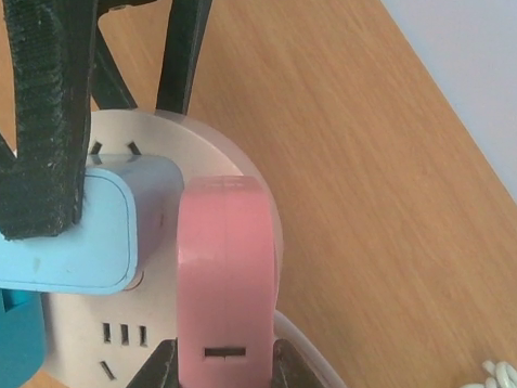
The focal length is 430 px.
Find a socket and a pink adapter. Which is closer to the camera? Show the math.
Socket: at (102, 337), depth ≈ 14.7 cm
Pink adapter: at (228, 267), depth ≈ 7.3 cm
Depths: 7.3 < 14.7
Closer to the camera: pink adapter
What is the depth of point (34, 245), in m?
0.093
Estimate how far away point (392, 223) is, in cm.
38.7
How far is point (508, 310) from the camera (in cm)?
40.1
